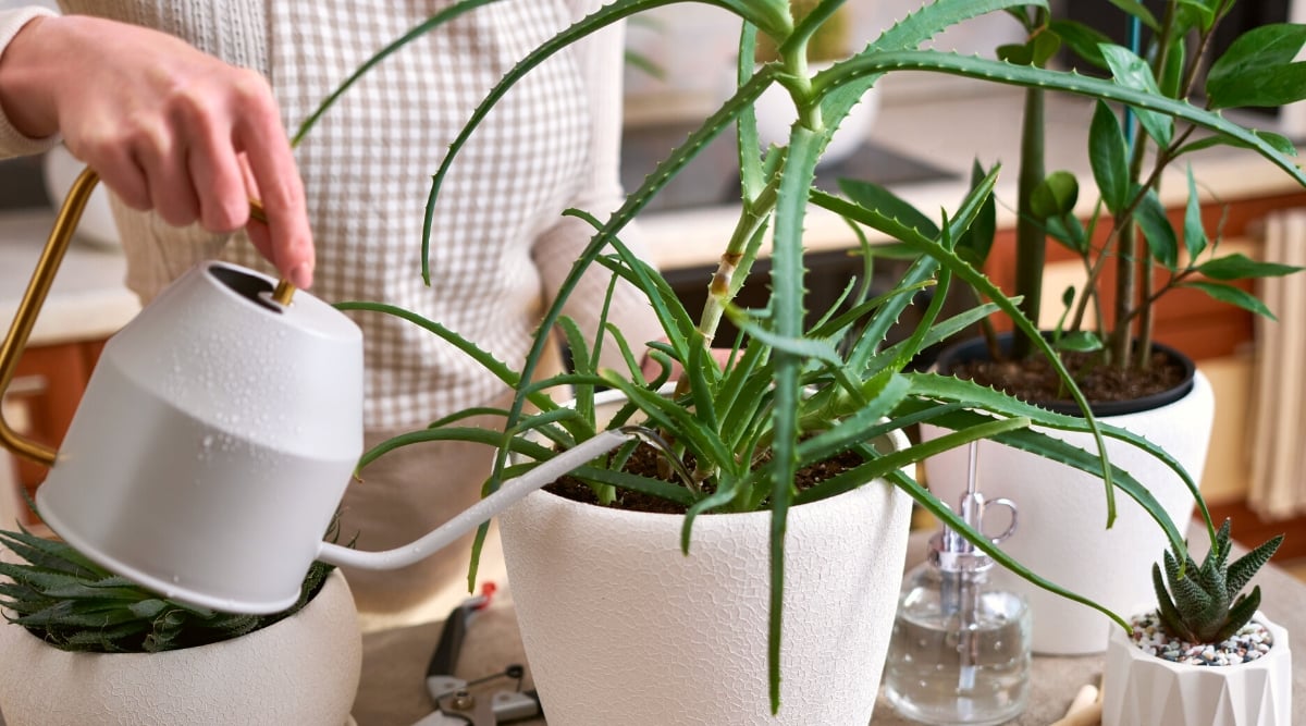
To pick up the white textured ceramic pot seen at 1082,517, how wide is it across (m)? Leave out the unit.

0.17

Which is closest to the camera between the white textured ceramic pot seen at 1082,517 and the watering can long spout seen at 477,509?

watering can long spout

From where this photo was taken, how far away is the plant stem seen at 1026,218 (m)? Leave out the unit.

1.40

